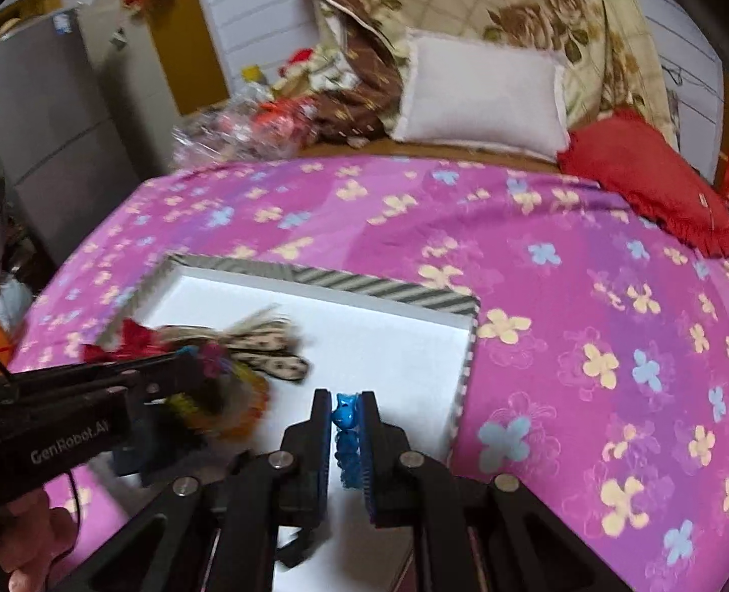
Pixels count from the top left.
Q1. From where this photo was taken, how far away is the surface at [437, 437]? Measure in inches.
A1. 6.7in

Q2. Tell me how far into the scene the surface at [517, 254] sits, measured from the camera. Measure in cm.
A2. 27.9cm

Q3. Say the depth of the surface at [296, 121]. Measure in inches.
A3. 27.3in

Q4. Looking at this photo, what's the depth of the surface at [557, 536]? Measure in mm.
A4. 41mm

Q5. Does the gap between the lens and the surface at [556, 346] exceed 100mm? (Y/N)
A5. Y

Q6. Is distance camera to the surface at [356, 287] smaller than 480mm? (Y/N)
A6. Y

